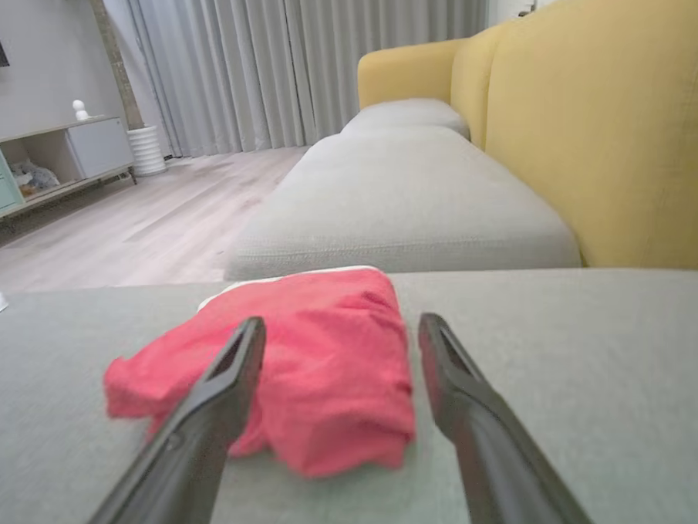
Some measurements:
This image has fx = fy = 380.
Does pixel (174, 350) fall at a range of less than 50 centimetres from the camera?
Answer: Yes
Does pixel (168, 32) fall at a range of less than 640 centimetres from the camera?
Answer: Yes
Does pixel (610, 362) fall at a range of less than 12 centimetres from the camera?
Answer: No
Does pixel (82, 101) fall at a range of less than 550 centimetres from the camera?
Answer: Yes
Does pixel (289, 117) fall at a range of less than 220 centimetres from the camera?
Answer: No
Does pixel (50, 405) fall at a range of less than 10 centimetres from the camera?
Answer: No
